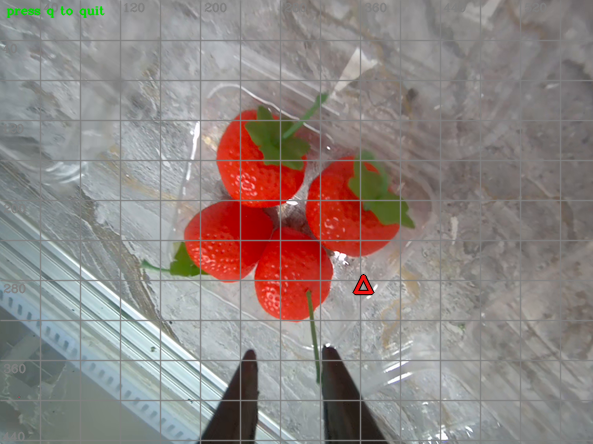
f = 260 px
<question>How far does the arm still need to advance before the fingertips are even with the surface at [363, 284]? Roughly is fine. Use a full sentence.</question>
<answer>In the gripper's forward direction, the gap from the tips to the surface at [363, 284] measures 6 cm.</answer>
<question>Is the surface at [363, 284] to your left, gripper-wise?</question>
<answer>Nope.</answer>
